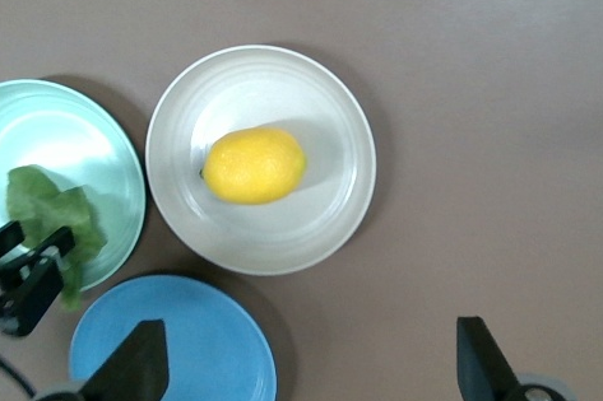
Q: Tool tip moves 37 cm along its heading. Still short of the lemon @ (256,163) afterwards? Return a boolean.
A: False
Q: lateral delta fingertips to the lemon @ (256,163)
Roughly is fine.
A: Left: 6 cm
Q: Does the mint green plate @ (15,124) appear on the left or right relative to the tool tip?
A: Left
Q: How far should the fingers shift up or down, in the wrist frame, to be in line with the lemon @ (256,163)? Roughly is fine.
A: Up: 2 cm
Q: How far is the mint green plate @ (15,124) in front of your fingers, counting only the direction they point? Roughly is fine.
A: 31 cm
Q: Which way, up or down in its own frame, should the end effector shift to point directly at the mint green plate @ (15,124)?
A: Up
